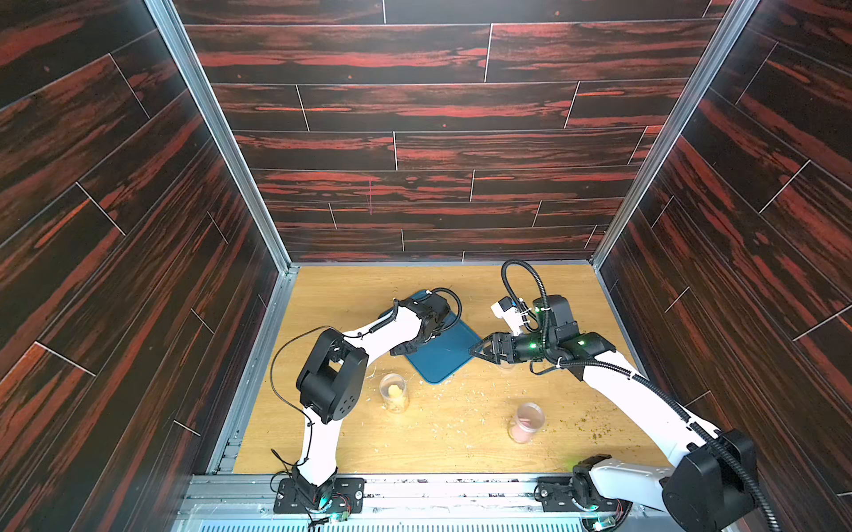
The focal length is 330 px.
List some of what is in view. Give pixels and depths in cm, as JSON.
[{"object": "aluminium front rail", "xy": [397, 502], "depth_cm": 75.1}, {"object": "clear jar with pink cookies", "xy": [523, 428], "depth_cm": 75.5}, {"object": "clear jar with yellow cookies", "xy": [393, 388], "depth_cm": 86.4}]
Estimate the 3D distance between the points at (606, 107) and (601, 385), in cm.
70.8
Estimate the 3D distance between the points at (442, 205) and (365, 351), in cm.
64.7
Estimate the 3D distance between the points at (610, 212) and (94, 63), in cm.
129.7
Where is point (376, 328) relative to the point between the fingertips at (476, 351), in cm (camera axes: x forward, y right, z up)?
-17.4, -21.2, 7.1
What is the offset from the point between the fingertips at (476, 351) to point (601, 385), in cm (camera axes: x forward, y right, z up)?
-23.3, 16.9, -1.5
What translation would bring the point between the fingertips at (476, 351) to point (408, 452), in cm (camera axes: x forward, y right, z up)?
5.1, -16.3, -26.4
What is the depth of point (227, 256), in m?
0.924
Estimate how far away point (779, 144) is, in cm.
60.6
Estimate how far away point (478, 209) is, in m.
1.058
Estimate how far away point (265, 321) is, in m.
1.119
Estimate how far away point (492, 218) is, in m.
1.075
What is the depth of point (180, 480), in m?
0.741
